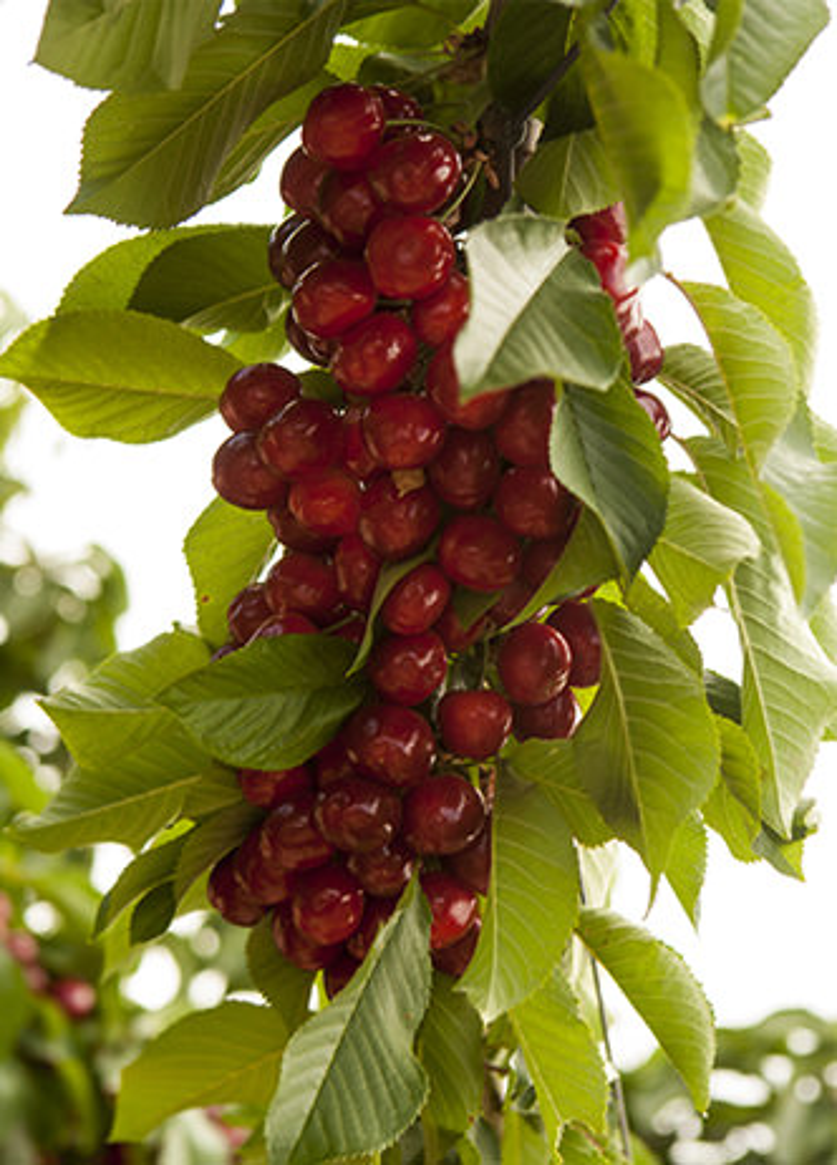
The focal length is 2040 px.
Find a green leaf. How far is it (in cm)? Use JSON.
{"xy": [646, 737], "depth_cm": 54.8}
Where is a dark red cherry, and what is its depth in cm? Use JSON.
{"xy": [533, 664], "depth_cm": 56.8}
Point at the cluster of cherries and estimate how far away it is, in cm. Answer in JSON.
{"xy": [399, 515], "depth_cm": 56.4}
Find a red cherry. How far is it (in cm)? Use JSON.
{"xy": [414, 172], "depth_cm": 56.4}
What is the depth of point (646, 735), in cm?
54.8
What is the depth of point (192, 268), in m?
0.646
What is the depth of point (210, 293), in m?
0.652
